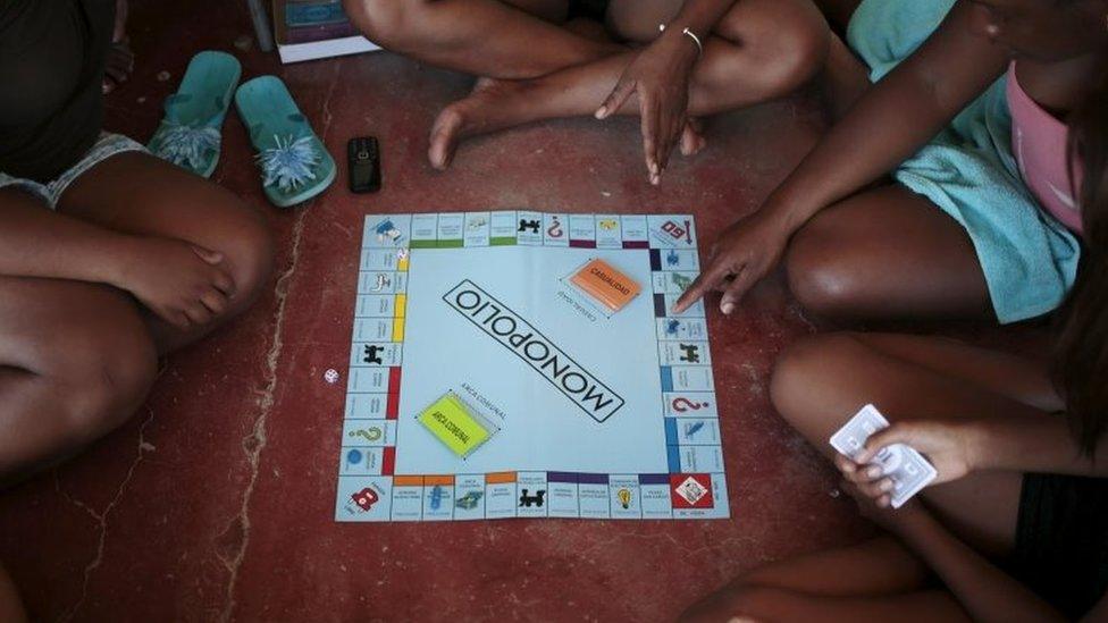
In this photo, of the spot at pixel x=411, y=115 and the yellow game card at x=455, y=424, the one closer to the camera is the yellow game card at x=455, y=424.
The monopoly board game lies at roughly 2.19 m from the camera.
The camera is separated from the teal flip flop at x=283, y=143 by 2.39 m.
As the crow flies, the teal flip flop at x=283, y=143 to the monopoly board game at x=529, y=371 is 0.55 m.
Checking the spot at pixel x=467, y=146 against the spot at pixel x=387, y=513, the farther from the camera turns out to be the spot at pixel x=467, y=146.
